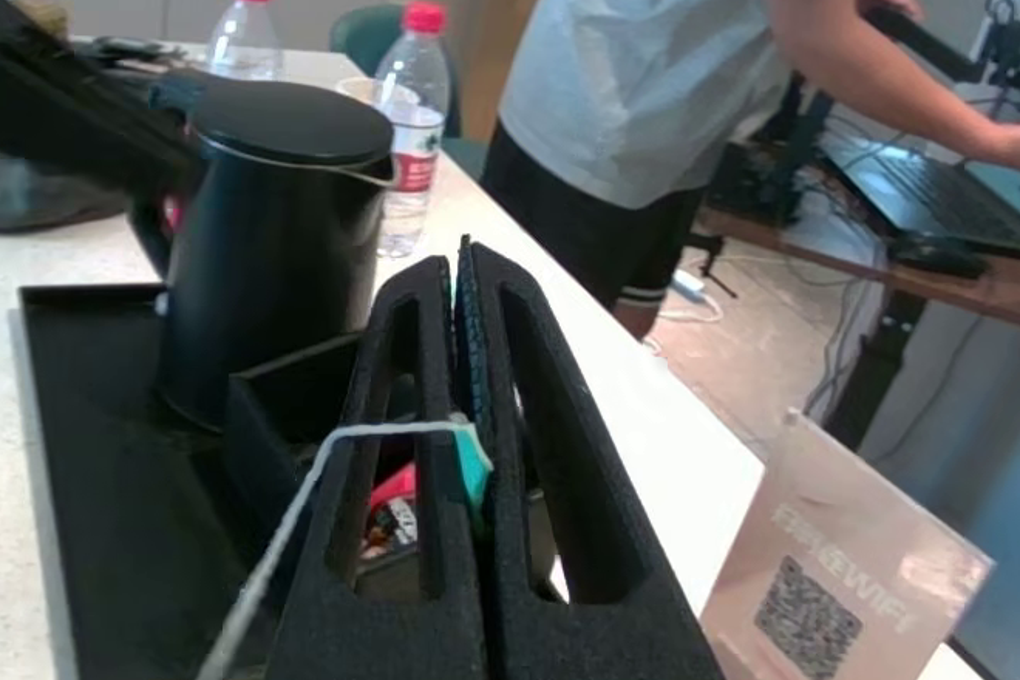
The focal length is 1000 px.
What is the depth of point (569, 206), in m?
1.303
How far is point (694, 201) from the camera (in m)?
1.344
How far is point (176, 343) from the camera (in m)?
0.608
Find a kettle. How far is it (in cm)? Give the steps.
Pixel: (269, 243)
Opposite edges: (171, 251), (374, 258)
Apparent size = √((374 - 171)² + (258 - 251)²) = 203 px
Actual size ≈ 11.8 cm
Distance = focal length · actual size / apparent size = 1000 · 11.8 / 203 = 58.1 cm
